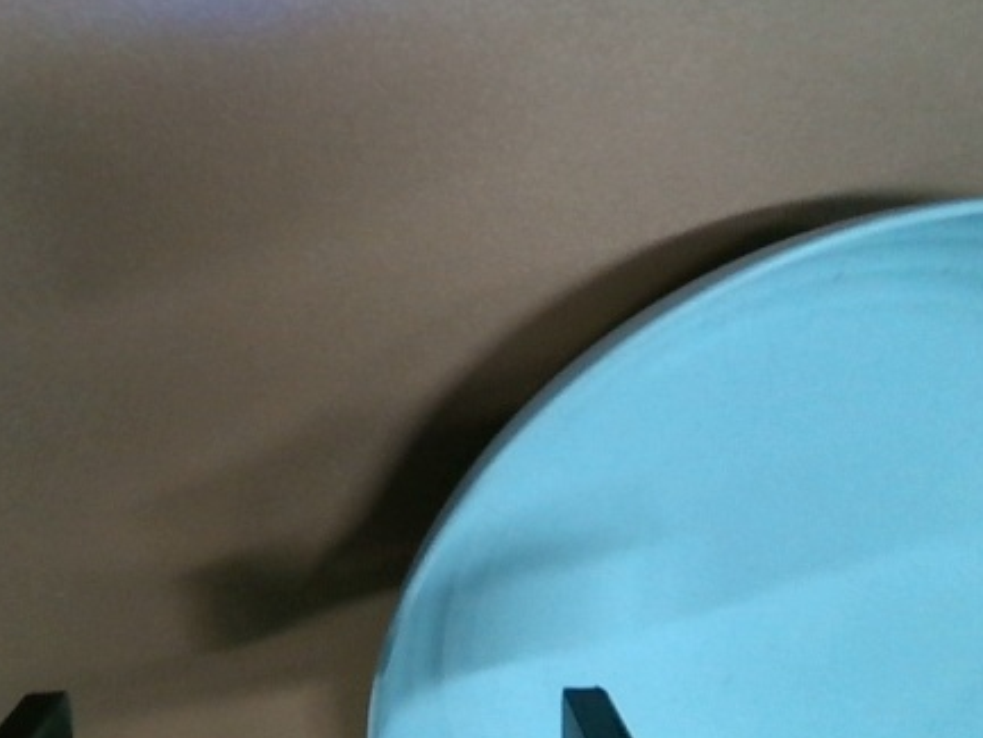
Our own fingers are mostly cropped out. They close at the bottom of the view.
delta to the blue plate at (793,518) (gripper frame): 9 cm right, 3 cm up and 1 cm forward
